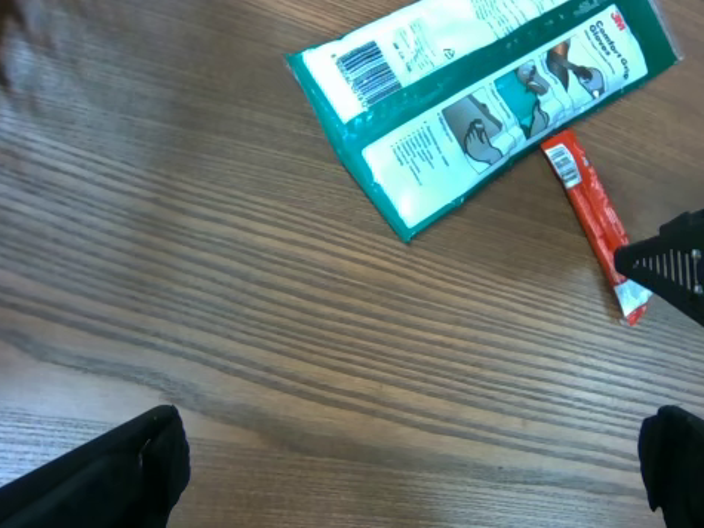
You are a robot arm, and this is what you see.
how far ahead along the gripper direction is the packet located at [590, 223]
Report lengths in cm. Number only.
26.7
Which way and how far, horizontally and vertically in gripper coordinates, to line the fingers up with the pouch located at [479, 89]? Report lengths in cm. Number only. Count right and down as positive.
4.1, -3.3
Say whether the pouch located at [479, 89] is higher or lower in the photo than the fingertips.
Higher.
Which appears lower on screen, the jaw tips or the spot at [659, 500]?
The spot at [659, 500].
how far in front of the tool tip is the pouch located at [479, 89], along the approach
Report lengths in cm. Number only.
28.1
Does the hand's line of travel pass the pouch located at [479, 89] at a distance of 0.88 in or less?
No.
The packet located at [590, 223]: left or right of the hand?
right
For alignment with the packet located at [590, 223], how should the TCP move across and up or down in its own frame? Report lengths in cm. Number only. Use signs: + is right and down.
12.8, 6.0
